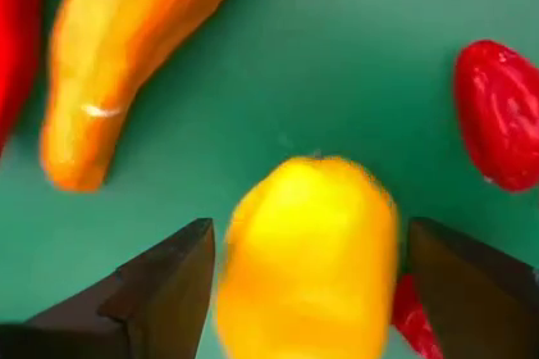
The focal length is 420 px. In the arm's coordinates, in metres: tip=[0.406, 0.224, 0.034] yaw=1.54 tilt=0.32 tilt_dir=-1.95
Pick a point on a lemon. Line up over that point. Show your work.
Lemon: pixel (306, 275)
Going straight down, the gripper lands at: (319, 237)
Offset right in the picture: about 0.000 m
Offset up in the picture: about -0.002 m
Picture right, in the arm's axes = (cos(yaw), sin(yaw)) = (cos(1.54), sin(1.54)) = (0.031, 1.000)
Picture up, in the arm's axes = (-sin(yaw), cos(yaw)) = (-1.000, 0.031)
Move = offset right * picture right + offset up * picture up = 0.000 * (0.031, 1.000) + (-0.002) * (-1.000, 0.031) = (0.002, 0.000) m
Goal = tip + move = (0.406, 0.224) + (0.002, 0.000) = (0.408, 0.224) m
Length of the move = sqrt(0.002^2 + 0.000^2) = 0.002 m
Lined up before the move (within 0.02 m)? 0.002 < 0.02, so yes
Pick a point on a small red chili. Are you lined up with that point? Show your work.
Small red chili: pixel (510, 114)
Going straight down, the gripper lands at: (319, 237)
Offset right in the picture: about 0.044 m
Offset up in the picture: about 0.032 m
Picture right, in the arm's axes = (cos(yaw), sin(yaw)) = (cos(1.54), sin(1.54)) = (0.031, 1.000)
Picture up, in the arm's axes = (-sin(yaw), cos(yaw)) = (-1.000, 0.031)
Move = offset right * picture right + offset up * picture up = 0.044 * (0.031, 1.000) + 0.032 * (-1.000, 0.031) = (-0.031, 0.045) m
Goal = tip + move = (0.406, 0.224) + (-0.031, 0.045) = (0.375, 0.269) m
Length of the move = sqrt((-0.031)^2 + 0.045^2) = 0.055 m
Lined up (within 0.02 m)? 0.055 >= 0.02, so no
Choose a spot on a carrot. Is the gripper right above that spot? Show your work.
Carrot: pixel (132, 39)
Going straight down, the gripper lands at: (319, 237)
Offset right in the picture: about -0.054 m
Offset up in the picture: about 0.050 m
Picture right, in the arm's axes = (cos(yaw), sin(yaw)) = (cos(1.54), sin(1.54)) = (0.031, 1.000)
Picture up, in the arm's axes = (-sin(yaw), cos(yaw)) = (-1.000, 0.031)
Move = offset right * picture right + offset up * picture up = -0.054 * (0.031, 1.000) + 0.050 * (-1.000, 0.031) = (-0.052, -0.052) m
Goal = tip + move = (0.406, 0.224) + (-0.052, -0.052) = (0.354, 0.172) m
Length of the move = sqrt((-0.052)^2 + (-0.052)^2) = 0.074 m
Lined up (within 0.02 m)? 0.074 >= 0.02, so no
